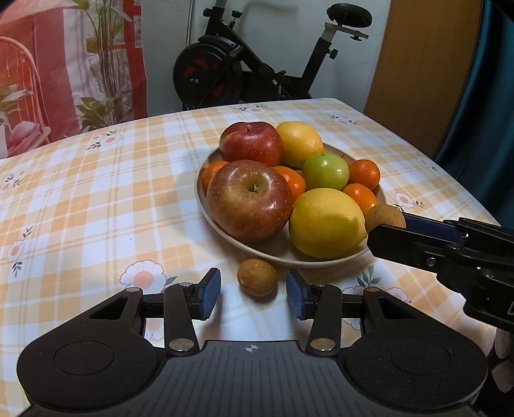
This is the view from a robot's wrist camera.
**Could a parallel gripper set to 4 centimeters close around the small brown fruit @ (257, 277)?**
Yes.

**hey which is further back, the small brown fruit @ (257, 277) or the checked table @ (96, 199)**
The checked table.

